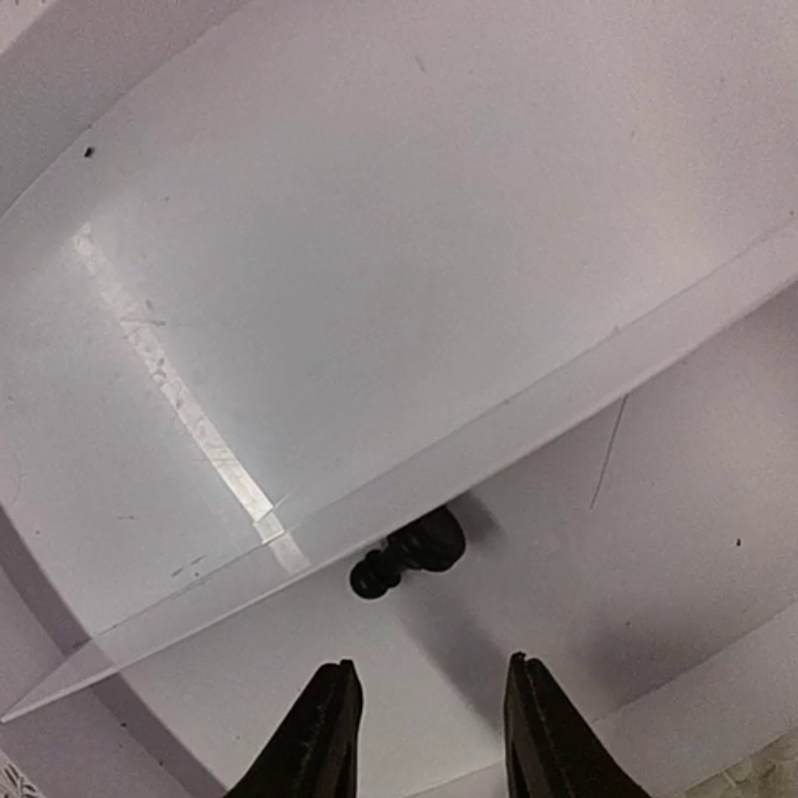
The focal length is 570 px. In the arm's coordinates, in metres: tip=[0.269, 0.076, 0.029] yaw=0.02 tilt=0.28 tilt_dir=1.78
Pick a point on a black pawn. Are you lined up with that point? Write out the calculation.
Black pawn: at (431, 544)
Going straight down, the gripper lands at: (433, 624)
Offset right in the image ≈ 0.000 m
Offset up in the image ≈ 0.022 m
Image right, in the arm's axes = (cos(yaw), sin(yaw)) = (cos(0.02), sin(0.02)) = (1.000, 0.020)
Image up, in the arm's axes = (-sin(yaw), cos(yaw)) = (-0.020, 1.000)
Move = offset right · image right + offset up · image up = 0.000 · (1.000, 0.020) + 0.022 · (-0.020, 1.000) = (0.000, 0.022) m
Target = tip + move = (0.269, 0.076) + (0.000, 0.022) = (0.269, 0.098) m
Length of the move = √(0.000² + 0.022²) = 0.022 m
Lined up (within 0.02 m)? 0.022 ≥ 0.02, so no
